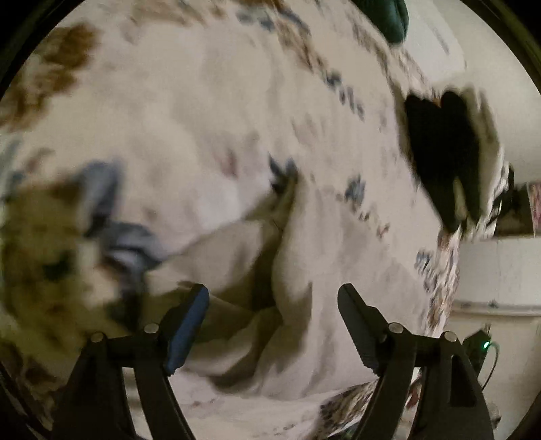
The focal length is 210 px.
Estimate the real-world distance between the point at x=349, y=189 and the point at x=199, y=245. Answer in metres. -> About 0.161 metres apart.
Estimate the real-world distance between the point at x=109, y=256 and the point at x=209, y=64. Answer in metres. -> About 0.167 metres apart.
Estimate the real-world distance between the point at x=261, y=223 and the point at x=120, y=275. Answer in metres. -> About 0.103 metres apart.
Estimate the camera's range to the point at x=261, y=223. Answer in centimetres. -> Depth: 14.9 centimetres.
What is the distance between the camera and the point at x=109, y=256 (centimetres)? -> I'd estimate 9.5 centimetres.
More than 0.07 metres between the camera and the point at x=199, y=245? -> Yep.
